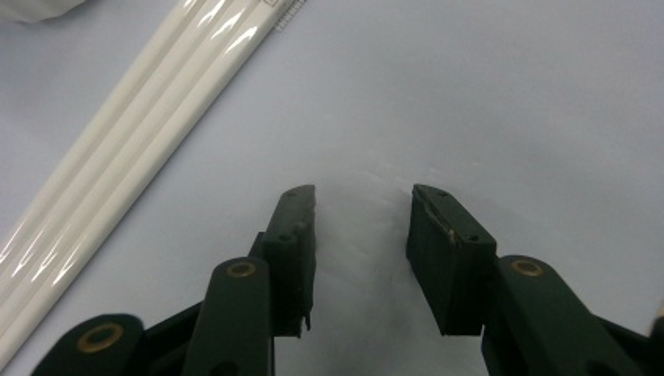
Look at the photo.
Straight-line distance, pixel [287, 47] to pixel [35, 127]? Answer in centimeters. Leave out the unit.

8.8

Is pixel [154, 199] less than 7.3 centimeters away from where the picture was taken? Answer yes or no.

No.

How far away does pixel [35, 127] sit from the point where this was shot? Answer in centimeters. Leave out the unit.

11.2

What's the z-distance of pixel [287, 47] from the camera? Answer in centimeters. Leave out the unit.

11.6

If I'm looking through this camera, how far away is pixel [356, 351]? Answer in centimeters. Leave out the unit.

10.6

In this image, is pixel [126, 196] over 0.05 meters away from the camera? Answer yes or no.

Yes.

